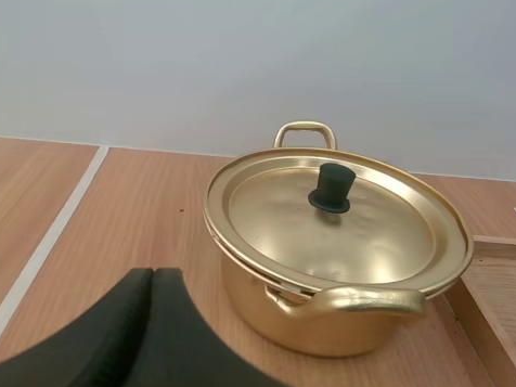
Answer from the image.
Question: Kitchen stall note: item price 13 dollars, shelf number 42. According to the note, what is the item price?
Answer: 13 dollars

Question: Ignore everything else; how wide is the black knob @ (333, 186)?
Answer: 0.021 meters.

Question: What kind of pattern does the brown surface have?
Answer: wood grain

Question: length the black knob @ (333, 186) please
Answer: 0.032 meters.

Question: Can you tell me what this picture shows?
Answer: A gold-coloured metal pot with a black-knobbed lid sits on a wooden surface in front of a pale wall, with a dark blurry shape in the foreground.

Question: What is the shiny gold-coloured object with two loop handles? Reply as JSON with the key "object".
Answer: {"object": "cooking pot"}

